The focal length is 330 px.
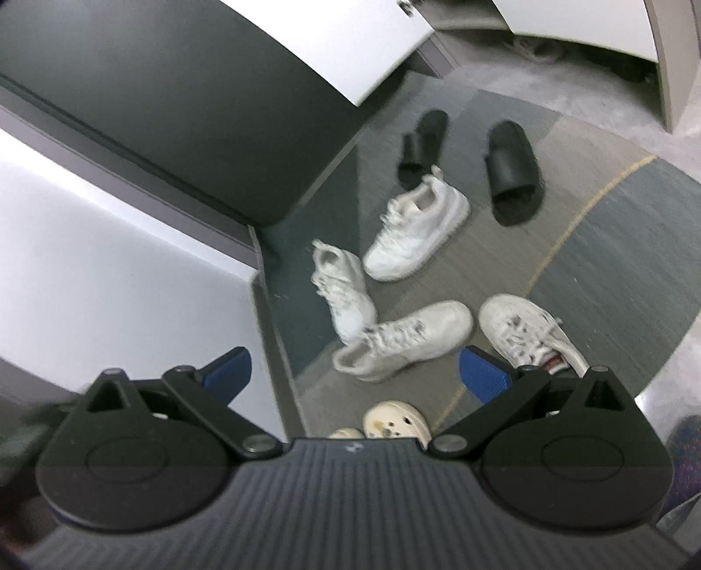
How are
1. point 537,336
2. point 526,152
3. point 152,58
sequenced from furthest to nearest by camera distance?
point 152,58, point 526,152, point 537,336

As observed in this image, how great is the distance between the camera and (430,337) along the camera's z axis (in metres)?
0.57

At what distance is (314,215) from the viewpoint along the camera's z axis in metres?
1.16

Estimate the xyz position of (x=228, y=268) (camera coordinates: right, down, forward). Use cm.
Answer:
(-45.7, -1.8, 112.4)

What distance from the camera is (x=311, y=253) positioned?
1067 mm

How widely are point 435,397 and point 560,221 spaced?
0.41 meters

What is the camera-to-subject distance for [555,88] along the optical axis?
0.62 metres

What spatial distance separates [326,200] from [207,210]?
433 millimetres

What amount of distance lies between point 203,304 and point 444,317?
2.289ft

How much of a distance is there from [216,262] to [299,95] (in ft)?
2.17

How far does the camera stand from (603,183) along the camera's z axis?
47.4cm

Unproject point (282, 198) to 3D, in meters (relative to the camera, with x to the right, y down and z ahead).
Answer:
(-0.285, -0.295, 1.244)

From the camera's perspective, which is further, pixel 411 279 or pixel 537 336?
pixel 411 279

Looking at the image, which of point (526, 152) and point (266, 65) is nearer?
point (526, 152)

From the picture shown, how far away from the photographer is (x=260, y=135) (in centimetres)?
106.4

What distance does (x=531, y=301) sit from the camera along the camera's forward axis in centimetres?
51.6

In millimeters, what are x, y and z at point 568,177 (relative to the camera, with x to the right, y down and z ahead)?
(426, -193, 535)

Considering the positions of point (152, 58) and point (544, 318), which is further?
point (152, 58)

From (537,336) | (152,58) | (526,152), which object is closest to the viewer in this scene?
(537,336)

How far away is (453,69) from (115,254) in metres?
1.23

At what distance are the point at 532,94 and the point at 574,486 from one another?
0.92 metres

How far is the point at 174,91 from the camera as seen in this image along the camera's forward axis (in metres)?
0.86

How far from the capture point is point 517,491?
0.04 m
